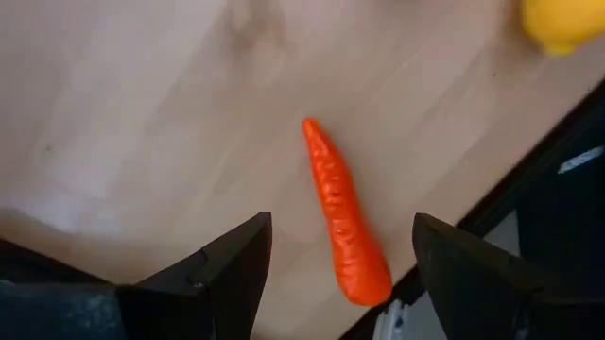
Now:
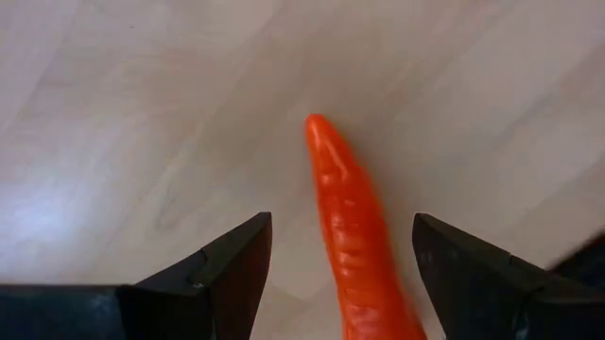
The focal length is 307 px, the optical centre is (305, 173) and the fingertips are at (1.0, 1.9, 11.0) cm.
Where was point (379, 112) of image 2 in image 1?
[346, 113]
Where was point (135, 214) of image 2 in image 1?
[201, 185]
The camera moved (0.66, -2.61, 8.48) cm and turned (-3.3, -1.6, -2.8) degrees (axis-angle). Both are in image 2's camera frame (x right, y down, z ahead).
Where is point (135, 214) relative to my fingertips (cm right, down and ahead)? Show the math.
Match in image 1: (201, 185)
Lens distortion: small
Without the rotation = (201, 185) rotated by (3.3, 1.6, 2.8) degrees = (210, 162)
Parallax in x = 210 - 135 = 75 px
Pixels from centre = 210 - 305 = -95 px
Depth = (focal length * move right - pixels from centre * move ahead) / parallax = (307 * 0.66 - (-95) * 8.48) / 75 = (202.62 - (-805.6)) / 75 = 1008.22 / 75 = 13.4 cm
Right of the camera = (x - centre x) * depth / focal length = (135 - 305) * 13.4 / 307 = -7.4 cm
Down from the camera = (y - centre y) * depth / focal length = (214 - 173) * 13.4 / 307 = 1.8 cm
From the fingertips = (right, down, depth) - fingertips = (-7.4, 1.8, 13.4) - (1.0, 1.9, 11.0) = (-8.4, -0.1, 2.4) cm
Between the fingers? no
